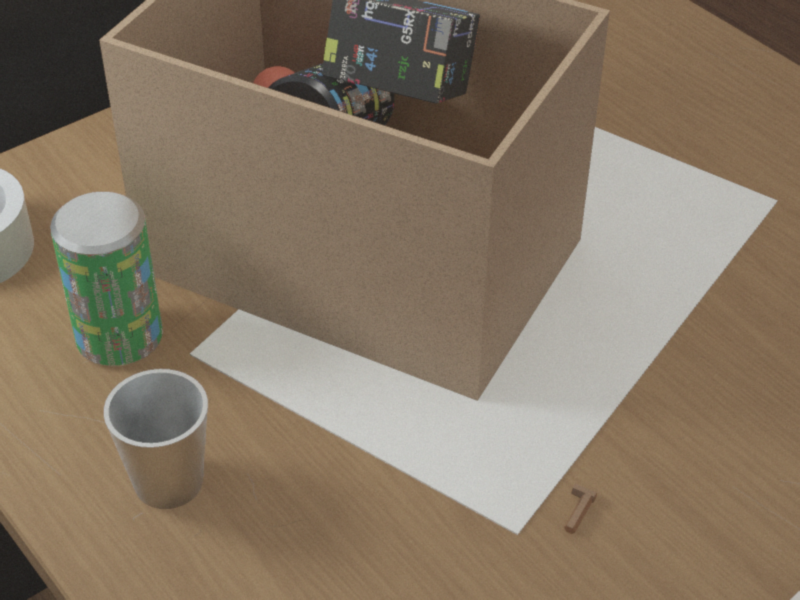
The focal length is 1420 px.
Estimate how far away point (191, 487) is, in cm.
96.9
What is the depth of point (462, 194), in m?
0.92
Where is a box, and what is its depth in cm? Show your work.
Location: (401, 47)
Edge pixels: (328, 34), (471, 60)
Size in the image = √((471 - 328)² + (60 - 34)²) = 145 px
Actual size ≈ 10.5 cm
Distance from the camera = focal length · actual size / size in the image = 1420 · 10.5 / 145 = 102.8 cm
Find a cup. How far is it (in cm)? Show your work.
Location: (158, 420)
Edge pixels: (156, 370), (156, 507)
Size in the image = 507 - 370 = 137 px
Actual size ≈ 9.4 cm
Distance from the camera = focal length · actual size / size in the image = 1420 · 9.4 / 137 = 97.4 cm
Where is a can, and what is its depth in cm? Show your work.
Location: (108, 278)
Edge pixels: (90, 193), (128, 364)
Size in the image = √((128 - 90)² + (364 - 193)²) = 175 px
Actual size ≈ 13.2 cm
Distance from the camera = focal length · actual size / size in the image = 1420 · 13.2 / 175 = 107.1 cm
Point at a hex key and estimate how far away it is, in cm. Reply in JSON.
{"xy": [580, 507], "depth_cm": 96.9}
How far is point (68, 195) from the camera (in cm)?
121.1
